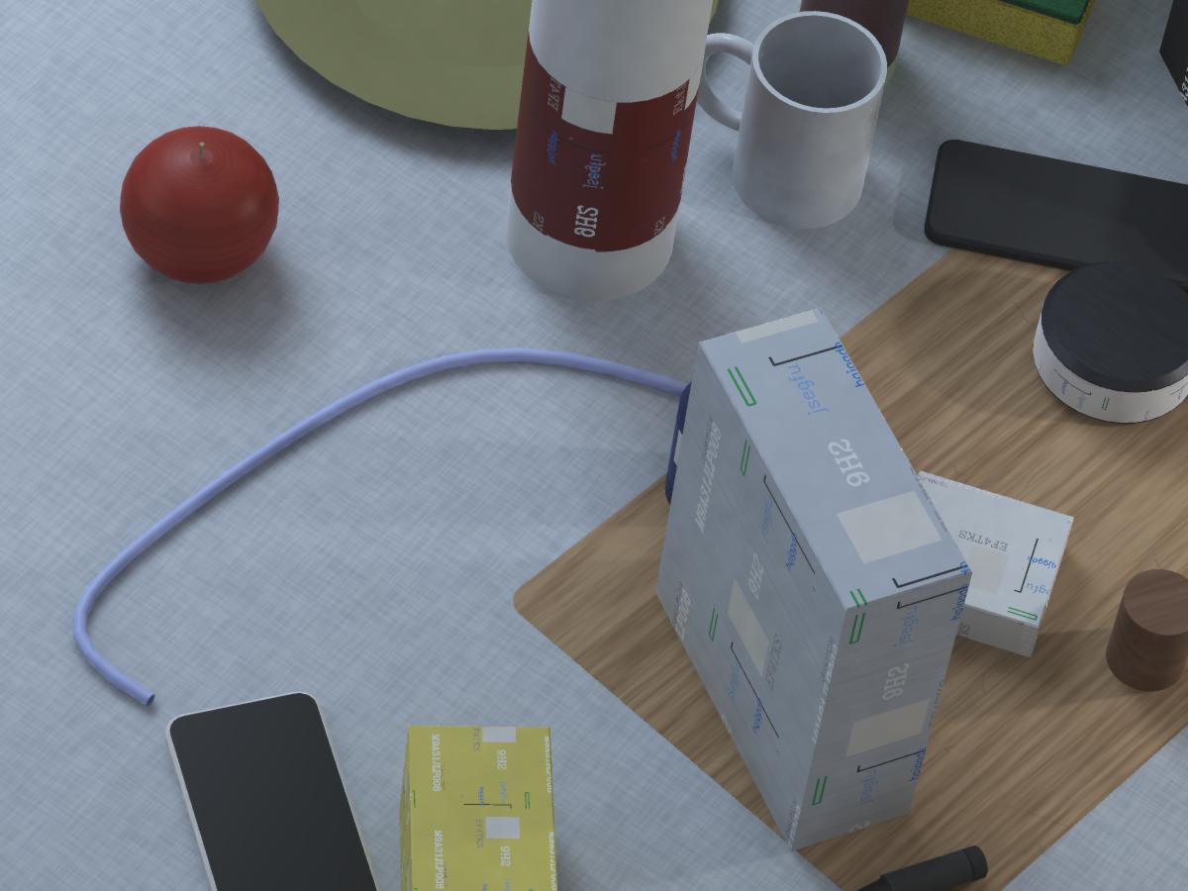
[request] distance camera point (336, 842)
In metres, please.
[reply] 2.23
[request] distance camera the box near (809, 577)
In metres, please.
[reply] 2.13
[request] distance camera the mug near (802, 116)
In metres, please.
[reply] 2.42
